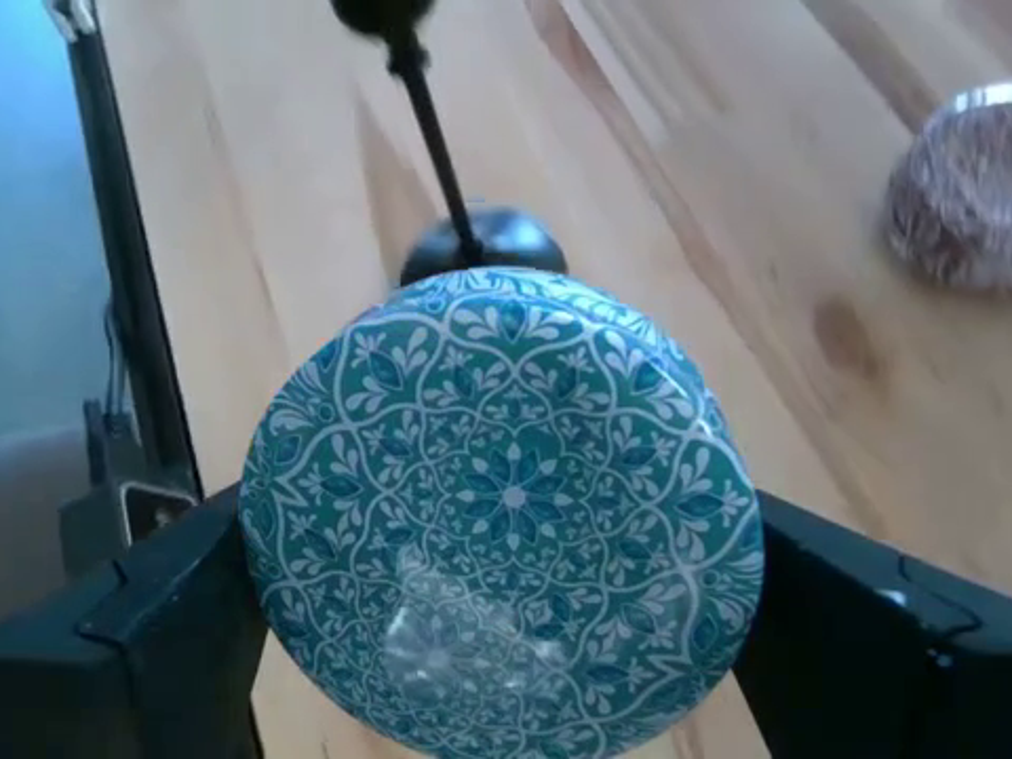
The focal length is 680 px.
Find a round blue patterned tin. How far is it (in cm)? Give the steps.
Pixel: (498, 509)
Edges: (342, 331), (670, 724)
Apparent span = sqrt((670 - 342)**2 + (724 - 331)**2) = 512 px
Real span ~ 6.0 cm
Distance from the camera = focal length * real span / apparent span = 680 * 6.0 / 512 = 8.0 cm
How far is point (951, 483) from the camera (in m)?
0.223
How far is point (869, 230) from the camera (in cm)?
25.6
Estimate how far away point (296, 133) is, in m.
0.333
